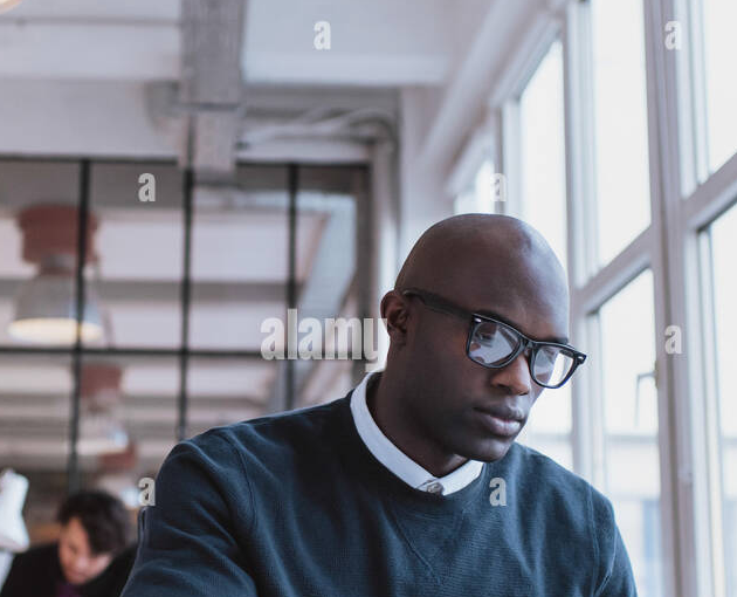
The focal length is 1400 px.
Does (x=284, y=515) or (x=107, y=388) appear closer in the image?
(x=284, y=515)

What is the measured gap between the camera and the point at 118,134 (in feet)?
25.0

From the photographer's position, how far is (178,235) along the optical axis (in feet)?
25.2

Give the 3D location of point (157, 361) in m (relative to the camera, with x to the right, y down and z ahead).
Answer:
(-1.14, 0.34, 7.52)

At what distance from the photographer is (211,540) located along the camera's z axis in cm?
140

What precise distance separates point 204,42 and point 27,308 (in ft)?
7.05

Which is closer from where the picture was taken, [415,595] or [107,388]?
[415,595]

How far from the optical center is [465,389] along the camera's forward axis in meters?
1.53

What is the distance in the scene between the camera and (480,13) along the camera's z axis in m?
5.66

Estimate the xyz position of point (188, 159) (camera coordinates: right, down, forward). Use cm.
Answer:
(-93, -71, 725)

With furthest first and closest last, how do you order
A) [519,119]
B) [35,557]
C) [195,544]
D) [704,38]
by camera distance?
[519,119], [35,557], [704,38], [195,544]

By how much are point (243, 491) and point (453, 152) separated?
5637 mm

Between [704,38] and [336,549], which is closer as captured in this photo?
[336,549]

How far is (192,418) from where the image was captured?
7.47 metres

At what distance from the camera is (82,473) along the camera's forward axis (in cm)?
725

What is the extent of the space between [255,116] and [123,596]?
5859 mm

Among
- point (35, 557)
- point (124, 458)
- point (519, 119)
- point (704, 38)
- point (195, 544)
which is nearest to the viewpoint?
point (195, 544)

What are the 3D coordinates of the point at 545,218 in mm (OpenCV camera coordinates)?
(702, -315, 5600)

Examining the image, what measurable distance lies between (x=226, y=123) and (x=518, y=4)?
1749mm

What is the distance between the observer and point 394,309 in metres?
1.68

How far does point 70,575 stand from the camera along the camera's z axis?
15.0 ft

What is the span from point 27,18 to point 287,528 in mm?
5164

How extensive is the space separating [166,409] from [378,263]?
1.38 meters
